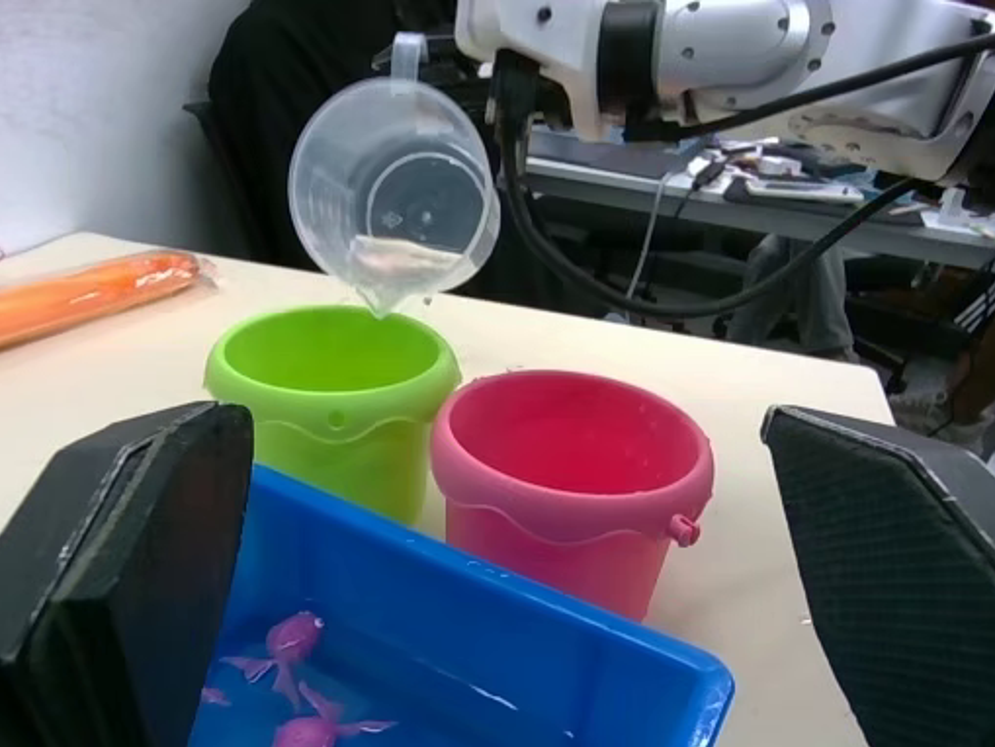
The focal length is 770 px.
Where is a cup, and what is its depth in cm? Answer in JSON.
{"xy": [571, 474], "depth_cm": 35.3}
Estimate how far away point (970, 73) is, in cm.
26.6
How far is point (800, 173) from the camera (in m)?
1.141
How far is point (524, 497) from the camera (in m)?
0.261
